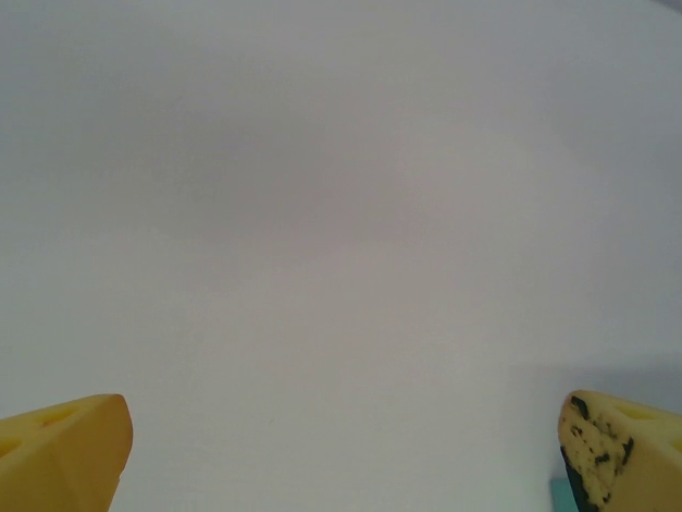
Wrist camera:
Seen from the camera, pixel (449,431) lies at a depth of 25.9 centimetres.
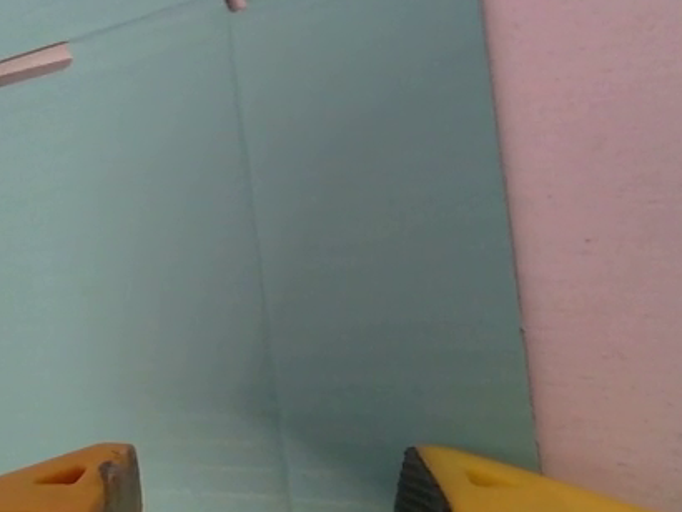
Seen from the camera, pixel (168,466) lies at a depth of 11.3 centimetres.
